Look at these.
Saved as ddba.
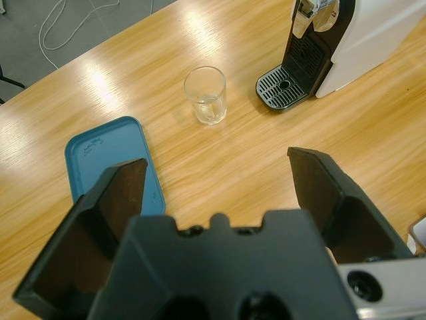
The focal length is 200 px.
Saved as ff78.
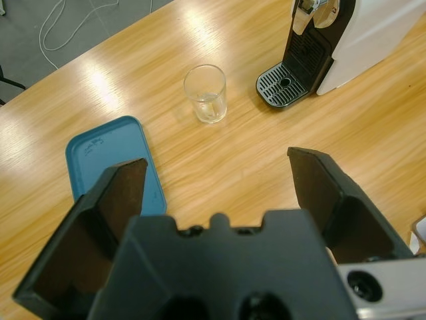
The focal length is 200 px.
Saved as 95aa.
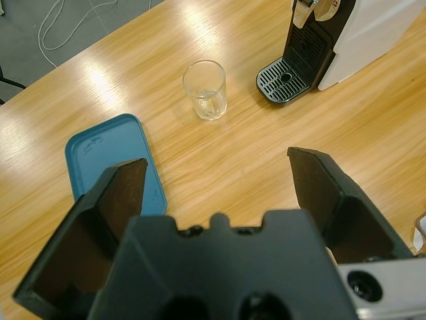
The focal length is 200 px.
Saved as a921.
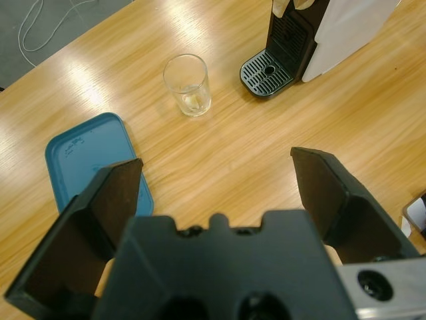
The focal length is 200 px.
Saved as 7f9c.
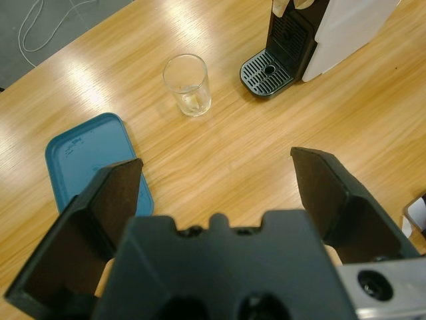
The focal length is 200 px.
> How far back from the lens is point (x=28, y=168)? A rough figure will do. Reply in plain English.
The z-distance from the camera to point (x=28, y=168) is 40 cm.
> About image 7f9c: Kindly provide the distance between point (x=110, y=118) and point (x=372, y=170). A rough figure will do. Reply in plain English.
The 3D distance between point (x=110, y=118) and point (x=372, y=170) comes to 50 cm.
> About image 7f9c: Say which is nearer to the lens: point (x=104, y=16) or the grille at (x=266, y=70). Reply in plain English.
Measured from the camera, the closer of point (x=104, y=16) and the grille at (x=266, y=70) is the grille at (x=266, y=70).
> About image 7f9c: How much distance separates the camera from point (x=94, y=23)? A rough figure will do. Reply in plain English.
The camera depth at point (x=94, y=23) is 144 cm.
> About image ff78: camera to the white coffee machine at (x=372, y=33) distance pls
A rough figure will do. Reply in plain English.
Relative to the camera, the white coffee machine at (x=372, y=33) sits at a depth of 27 cm.
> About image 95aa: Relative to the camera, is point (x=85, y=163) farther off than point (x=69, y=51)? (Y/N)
N
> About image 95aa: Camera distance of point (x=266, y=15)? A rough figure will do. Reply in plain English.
The camera is separated from point (x=266, y=15) by 44 cm.
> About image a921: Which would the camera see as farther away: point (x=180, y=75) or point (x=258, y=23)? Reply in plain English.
Of the pair point (x=180, y=75) and point (x=258, y=23), the one farther out is point (x=258, y=23).
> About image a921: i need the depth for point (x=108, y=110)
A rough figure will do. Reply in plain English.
The image puts point (x=108, y=110) at a depth of 41 cm.
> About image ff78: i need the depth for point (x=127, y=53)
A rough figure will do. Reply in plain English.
Along the camera's viewing axis, point (x=127, y=53) is 47 cm out.
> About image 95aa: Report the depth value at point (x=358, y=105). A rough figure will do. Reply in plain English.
From the look of it, point (x=358, y=105) is 37 cm from the camera.
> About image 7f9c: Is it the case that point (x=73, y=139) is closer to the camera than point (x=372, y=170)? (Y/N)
N
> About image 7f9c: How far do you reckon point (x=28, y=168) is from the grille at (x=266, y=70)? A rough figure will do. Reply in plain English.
From point (x=28, y=168) to the grille at (x=266, y=70) it is 51 cm.
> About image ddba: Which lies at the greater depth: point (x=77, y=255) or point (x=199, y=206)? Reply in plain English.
Of point (x=77, y=255) and point (x=199, y=206), the one sitting further away is point (x=199, y=206).
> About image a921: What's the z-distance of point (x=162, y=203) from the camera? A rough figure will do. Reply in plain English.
The camera is separated from point (x=162, y=203) by 36 cm.
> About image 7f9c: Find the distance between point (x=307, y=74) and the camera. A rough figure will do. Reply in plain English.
The distance from the camera to point (x=307, y=74) is 35 cm.
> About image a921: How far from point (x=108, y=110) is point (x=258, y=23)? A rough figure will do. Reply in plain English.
The estimated distance from point (x=108, y=110) to point (x=258, y=23) is 36 cm.
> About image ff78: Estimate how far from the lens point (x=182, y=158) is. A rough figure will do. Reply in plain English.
From the look of it, point (x=182, y=158) is 39 cm from the camera.
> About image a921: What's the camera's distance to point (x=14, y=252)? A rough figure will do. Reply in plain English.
Point (x=14, y=252) is at a depth of 37 cm.
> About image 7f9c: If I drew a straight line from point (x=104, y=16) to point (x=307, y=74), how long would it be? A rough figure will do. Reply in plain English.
Point (x=307, y=74) lies at a distance from point (x=104, y=16) of about 178 cm.
